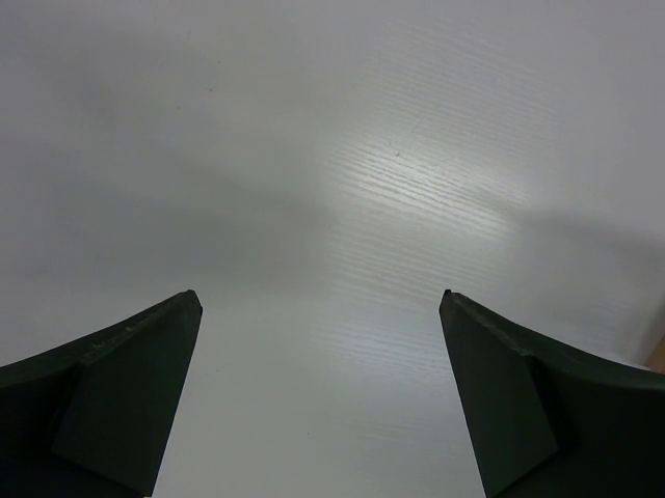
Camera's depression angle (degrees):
73
